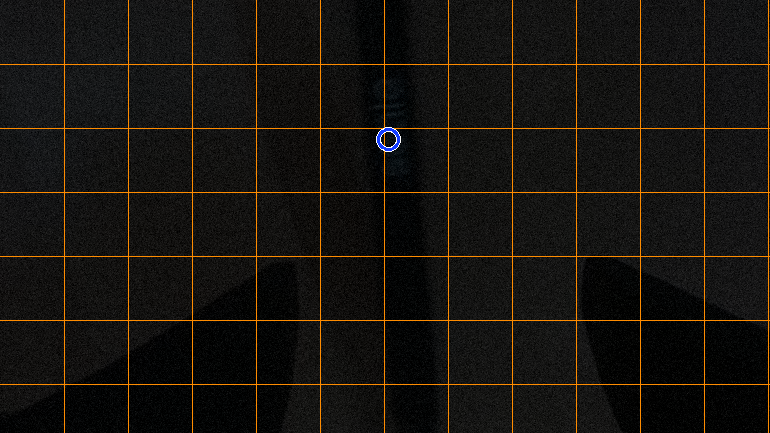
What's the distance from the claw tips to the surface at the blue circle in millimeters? 29
